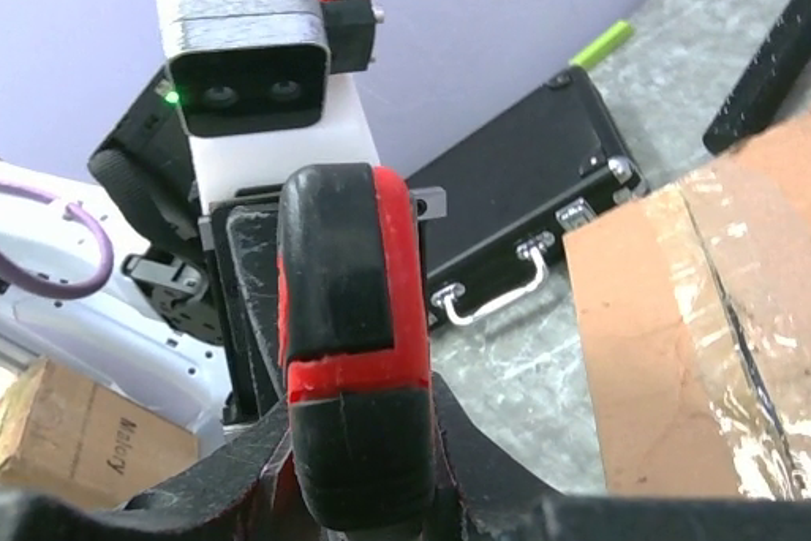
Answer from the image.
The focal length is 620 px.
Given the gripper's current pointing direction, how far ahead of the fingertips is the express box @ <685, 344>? Something like 4.4 inches.
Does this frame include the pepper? no
